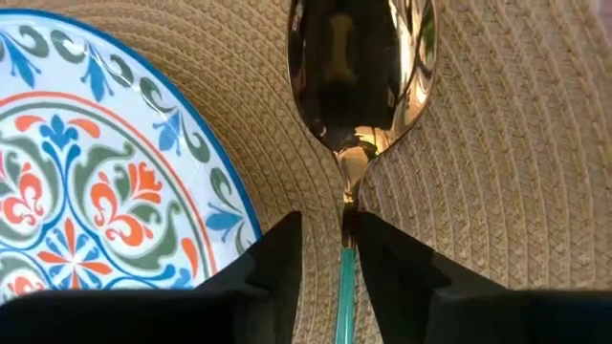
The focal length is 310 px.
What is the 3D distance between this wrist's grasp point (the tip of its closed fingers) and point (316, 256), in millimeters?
15

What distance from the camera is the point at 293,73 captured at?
9.9 cm

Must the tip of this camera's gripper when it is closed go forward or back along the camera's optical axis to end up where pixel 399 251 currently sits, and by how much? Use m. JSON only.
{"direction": "back", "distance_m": 0.037}

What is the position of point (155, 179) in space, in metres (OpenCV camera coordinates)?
(-0.059, 0.003, 0.121)

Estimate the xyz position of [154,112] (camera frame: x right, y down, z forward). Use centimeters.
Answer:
(-5.4, -2.1, 11.0)

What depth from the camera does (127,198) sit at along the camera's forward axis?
0.13 metres

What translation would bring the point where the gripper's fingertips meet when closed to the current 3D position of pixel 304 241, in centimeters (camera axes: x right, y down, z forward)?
(-1.1, 0.7, 0.6)

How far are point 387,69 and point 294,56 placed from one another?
0.03m

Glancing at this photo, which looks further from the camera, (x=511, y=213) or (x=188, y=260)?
(x=188, y=260)

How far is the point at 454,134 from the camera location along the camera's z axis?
9.4 centimetres

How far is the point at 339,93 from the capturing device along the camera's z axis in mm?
96

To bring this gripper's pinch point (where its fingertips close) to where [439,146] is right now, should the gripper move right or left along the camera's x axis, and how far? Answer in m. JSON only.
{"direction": "right", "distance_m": 0.030}

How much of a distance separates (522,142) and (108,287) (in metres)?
0.18

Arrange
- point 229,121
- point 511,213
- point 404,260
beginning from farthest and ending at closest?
point 229,121
point 511,213
point 404,260

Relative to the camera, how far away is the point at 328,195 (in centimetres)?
10.9

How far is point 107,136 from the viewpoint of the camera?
0.406ft

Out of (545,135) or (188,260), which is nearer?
(545,135)

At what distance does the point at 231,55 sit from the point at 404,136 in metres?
0.07

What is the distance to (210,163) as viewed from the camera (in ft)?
0.34

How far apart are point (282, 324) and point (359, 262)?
53 millimetres

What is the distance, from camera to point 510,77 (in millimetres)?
88

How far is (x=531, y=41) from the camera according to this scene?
85 millimetres

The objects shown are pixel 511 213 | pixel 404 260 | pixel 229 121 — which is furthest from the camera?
pixel 229 121

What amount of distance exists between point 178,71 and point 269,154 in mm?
47

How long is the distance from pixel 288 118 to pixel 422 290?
70mm

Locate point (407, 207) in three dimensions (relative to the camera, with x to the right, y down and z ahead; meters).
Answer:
(0.033, 0.012, 0.102)
